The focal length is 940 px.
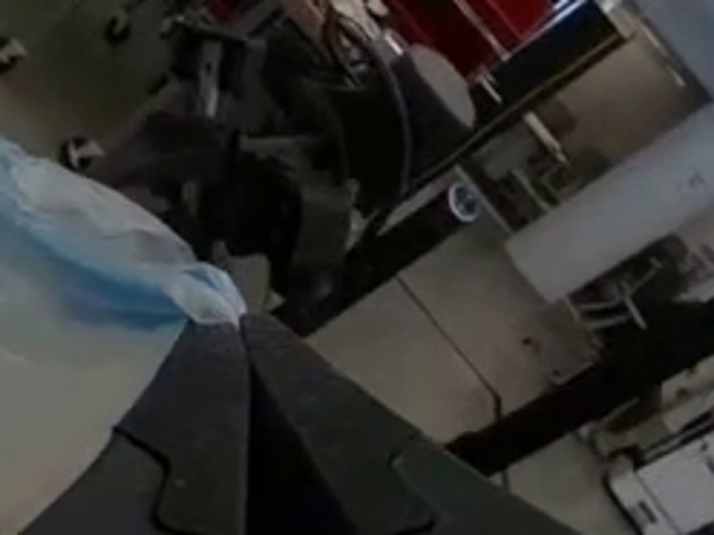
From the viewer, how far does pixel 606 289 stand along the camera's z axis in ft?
17.928

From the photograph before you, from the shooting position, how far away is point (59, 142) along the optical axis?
2.915 m

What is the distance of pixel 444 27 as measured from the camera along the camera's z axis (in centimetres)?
379.6

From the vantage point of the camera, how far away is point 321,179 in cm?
55.2

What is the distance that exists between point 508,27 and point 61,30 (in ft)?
5.786

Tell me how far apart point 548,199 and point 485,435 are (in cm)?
446.4

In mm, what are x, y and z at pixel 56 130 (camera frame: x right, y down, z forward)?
(-989, -449, 2934)

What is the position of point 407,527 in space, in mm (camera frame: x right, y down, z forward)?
(3, 17, 64)

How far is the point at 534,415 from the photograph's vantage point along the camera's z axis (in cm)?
95.9

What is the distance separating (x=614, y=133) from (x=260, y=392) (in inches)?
211.20

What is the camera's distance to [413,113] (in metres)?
0.608

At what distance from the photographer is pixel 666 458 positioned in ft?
15.633

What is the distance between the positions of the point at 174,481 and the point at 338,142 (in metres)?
0.502

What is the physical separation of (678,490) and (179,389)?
502.9cm

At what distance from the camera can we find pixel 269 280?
545 millimetres

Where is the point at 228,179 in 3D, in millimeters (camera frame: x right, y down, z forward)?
(-74, -50, 524)

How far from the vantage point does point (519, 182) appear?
529.2cm

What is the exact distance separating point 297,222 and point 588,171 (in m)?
4.947
